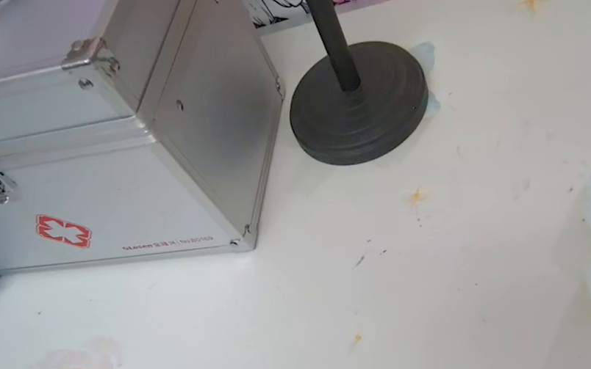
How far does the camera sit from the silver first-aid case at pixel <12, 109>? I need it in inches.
Its depth is about 11.5 inches.
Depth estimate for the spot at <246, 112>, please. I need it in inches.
The spot at <246, 112> sits about 15.1 inches away.
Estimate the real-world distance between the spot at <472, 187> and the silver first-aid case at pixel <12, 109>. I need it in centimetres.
I get 26.6 centimetres.
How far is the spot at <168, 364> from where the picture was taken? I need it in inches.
Roughly 13.4 inches from the viewpoint.
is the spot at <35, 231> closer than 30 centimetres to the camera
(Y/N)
N
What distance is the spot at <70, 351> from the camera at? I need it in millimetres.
380 millimetres, roughly.
